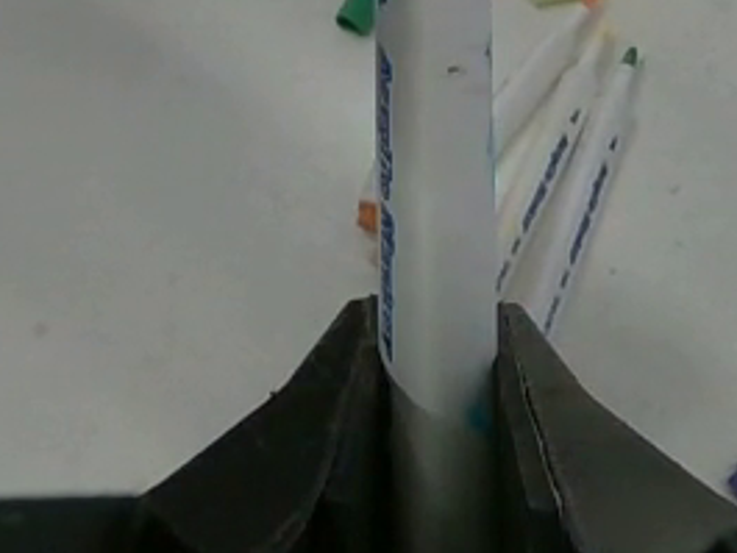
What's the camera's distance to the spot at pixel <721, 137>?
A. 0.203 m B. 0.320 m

B.

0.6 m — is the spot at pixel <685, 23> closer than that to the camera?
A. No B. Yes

B.

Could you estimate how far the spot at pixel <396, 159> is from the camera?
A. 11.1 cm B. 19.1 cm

A.

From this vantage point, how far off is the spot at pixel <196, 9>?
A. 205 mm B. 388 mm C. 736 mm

B.

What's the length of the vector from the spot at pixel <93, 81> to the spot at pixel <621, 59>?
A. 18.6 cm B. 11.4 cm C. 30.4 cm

A.

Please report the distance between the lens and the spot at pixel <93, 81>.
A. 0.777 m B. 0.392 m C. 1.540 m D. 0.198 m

B.

